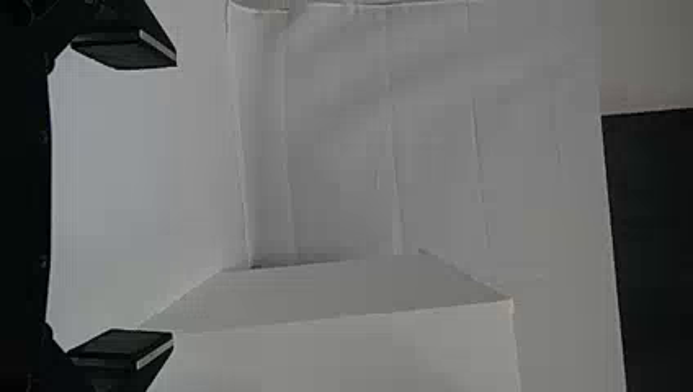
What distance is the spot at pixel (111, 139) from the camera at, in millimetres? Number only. 388
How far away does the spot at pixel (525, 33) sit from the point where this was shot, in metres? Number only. 0.981
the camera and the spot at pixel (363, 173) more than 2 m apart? no
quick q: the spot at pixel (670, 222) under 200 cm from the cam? yes
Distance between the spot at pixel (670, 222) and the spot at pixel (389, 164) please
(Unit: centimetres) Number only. 84.6
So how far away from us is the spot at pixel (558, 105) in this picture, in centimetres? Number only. 98.3
